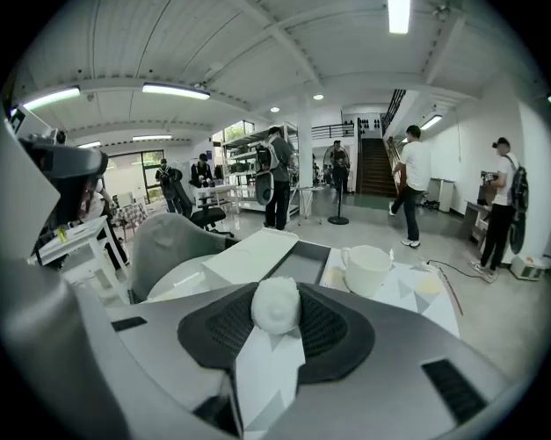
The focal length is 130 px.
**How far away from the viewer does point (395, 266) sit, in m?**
0.33

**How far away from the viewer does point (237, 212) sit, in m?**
3.39

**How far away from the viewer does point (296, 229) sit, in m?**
2.30

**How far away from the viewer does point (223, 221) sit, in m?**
2.86

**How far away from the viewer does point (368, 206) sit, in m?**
2.39

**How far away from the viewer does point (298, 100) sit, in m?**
2.25

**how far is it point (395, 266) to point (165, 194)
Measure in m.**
4.68

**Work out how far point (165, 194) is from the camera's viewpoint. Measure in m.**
3.21

